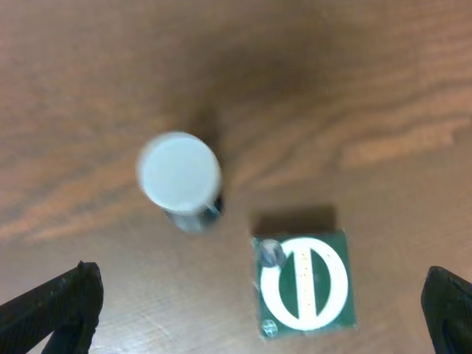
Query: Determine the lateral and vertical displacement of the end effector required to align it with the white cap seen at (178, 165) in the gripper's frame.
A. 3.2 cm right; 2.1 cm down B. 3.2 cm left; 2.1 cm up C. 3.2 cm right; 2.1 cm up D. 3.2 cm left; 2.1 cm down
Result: B
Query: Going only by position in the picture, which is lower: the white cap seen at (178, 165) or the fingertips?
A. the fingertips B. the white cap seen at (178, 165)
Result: A
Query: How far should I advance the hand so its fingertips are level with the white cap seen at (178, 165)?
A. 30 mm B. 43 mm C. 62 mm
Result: B
